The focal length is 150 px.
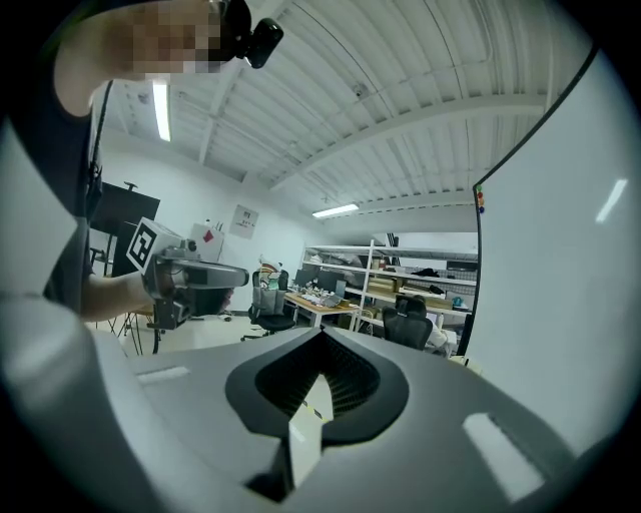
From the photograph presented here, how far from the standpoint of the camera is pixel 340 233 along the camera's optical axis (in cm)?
401.9

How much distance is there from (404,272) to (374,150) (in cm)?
181.1

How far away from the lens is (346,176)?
2.380m

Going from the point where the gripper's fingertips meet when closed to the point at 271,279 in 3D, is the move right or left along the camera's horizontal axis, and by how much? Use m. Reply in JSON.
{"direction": "left", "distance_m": 0.707}

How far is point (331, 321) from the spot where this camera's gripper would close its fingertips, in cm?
335.7

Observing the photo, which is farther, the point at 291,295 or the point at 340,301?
the point at 291,295

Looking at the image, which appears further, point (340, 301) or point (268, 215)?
point (268, 215)

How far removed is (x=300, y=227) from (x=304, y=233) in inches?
7.49

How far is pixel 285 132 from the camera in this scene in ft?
5.395

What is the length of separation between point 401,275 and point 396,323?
109.5 centimetres

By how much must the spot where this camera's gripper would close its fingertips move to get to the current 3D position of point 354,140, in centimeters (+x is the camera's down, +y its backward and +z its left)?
(-136.7, -136.8, -36.7)

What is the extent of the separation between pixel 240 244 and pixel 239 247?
0.060 m

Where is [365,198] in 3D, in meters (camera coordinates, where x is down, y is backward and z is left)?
(-1.156, -2.917, -0.864)

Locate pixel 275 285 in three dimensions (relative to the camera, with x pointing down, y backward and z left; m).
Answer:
(0.430, -2.142, 0.681)

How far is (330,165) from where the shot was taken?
2.180 meters

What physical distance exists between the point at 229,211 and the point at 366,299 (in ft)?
10.252

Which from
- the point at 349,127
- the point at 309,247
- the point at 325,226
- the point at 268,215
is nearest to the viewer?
the point at 349,127

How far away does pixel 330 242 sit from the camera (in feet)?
14.657

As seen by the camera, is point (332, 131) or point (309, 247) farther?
point (309, 247)

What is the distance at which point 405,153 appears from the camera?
1.582 meters

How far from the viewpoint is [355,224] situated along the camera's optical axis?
370.8cm

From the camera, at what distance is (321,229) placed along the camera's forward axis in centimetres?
419.6

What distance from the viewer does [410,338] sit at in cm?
114.6

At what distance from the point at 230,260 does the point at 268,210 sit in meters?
1.260

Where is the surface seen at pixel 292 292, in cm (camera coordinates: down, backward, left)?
(69.1, -280.3, 56.1)

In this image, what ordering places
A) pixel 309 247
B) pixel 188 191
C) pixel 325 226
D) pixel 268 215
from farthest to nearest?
1. pixel 325 226
2. pixel 309 247
3. pixel 268 215
4. pixel 188 191

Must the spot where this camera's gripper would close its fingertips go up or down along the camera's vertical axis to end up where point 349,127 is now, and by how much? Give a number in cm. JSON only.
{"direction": "up", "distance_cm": 153.1}
